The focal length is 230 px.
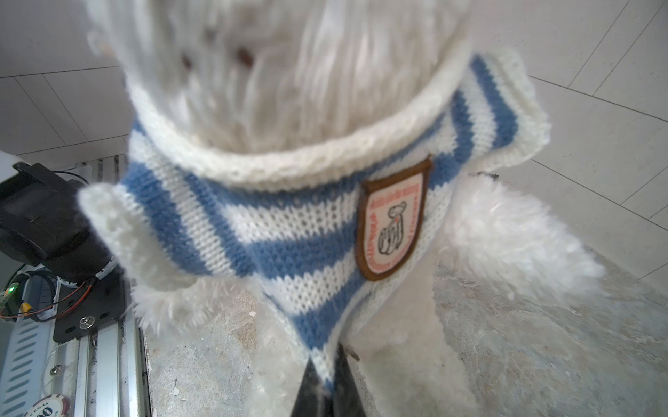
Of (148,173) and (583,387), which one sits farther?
(583,387)

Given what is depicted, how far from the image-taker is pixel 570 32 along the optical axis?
0.395 m

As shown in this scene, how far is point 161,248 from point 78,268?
15.19 inches

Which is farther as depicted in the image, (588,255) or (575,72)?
(575,72)

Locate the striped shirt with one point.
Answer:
(275, 231)

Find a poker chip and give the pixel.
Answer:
(47,405)

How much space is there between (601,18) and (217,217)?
24.58 inches

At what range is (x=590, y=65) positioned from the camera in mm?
389

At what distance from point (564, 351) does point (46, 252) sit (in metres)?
0.674

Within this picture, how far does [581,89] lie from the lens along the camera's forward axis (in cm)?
40.6

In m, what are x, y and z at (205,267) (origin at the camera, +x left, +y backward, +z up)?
(0.035, -0.070, -0.012)

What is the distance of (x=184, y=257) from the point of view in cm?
6.8

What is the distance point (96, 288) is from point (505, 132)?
0.470 metres

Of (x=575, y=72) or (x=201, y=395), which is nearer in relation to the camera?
(x=201, y=395)

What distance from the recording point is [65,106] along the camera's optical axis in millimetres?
454

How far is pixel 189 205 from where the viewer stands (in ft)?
0.209

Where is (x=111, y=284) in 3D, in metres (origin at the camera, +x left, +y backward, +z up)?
(0.301, -0.335, -0.080)

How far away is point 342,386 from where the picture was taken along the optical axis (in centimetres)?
6.7

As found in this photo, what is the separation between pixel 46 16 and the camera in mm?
384
